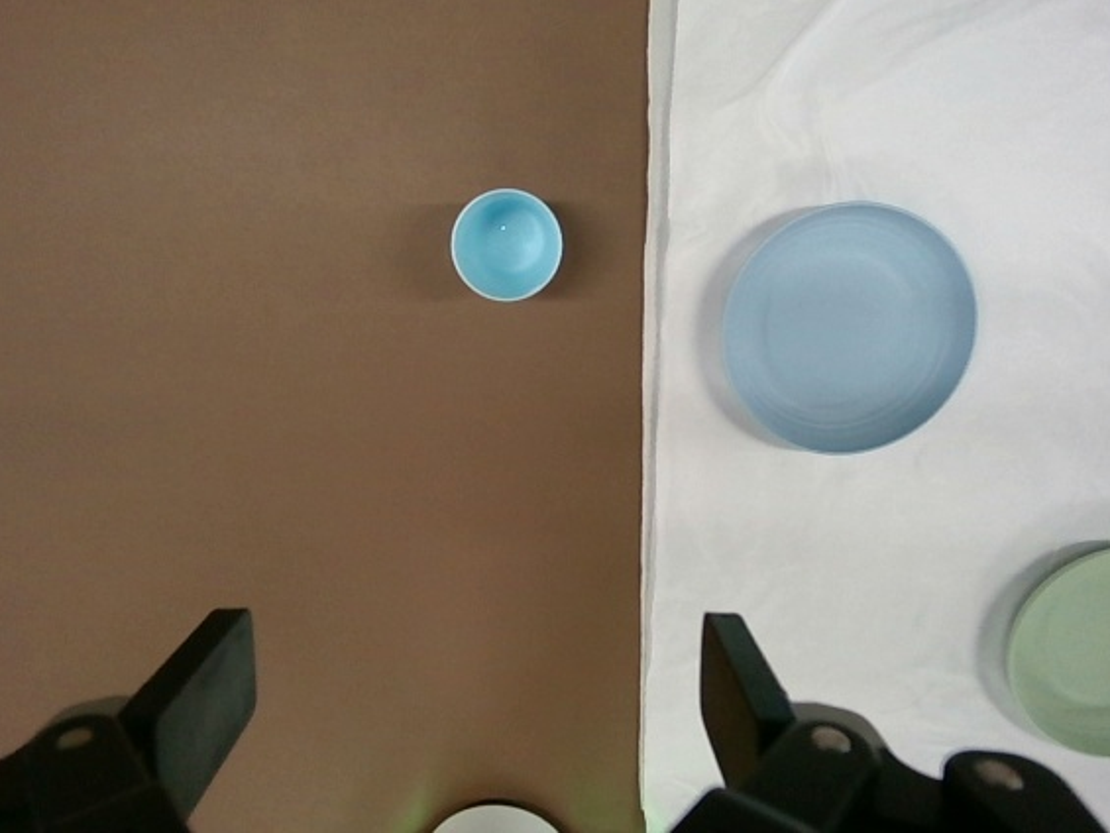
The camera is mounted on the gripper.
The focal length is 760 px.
(1) Width across the blue plate located at (x=851, y=325), please. Reply in plain English.
Solution: Just about 8.4in.
(2) I'm wondering how far the blue plate located at (x=851, y=325) is from the pale green plate located at (x=1081, y=647). Reply in plain English.
Solution: Straight line: 14.1in.
